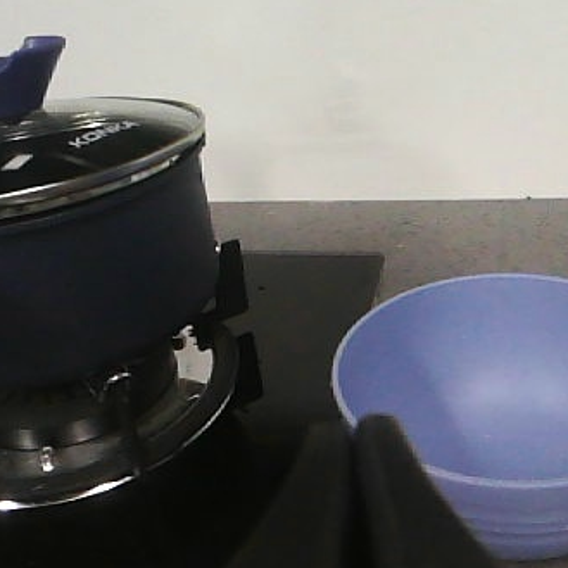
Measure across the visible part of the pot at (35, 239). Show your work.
True size ≈ 14.9 cm
Edges: (8, 57), (8, 387)
Size in pixels = 387 - 57 = 330 px
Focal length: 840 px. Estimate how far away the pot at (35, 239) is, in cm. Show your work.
Depth = focal length × true size / size in pixels = 840 × 14.9 / 330 = 37.9 cm
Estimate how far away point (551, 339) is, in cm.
42.3
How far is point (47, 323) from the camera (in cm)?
36.5
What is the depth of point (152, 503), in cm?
39.7
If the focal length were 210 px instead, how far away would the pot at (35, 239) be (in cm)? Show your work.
Depth = focal length × true size / size in pixels = 210 × 14.9 / 330 = 9.5 cm
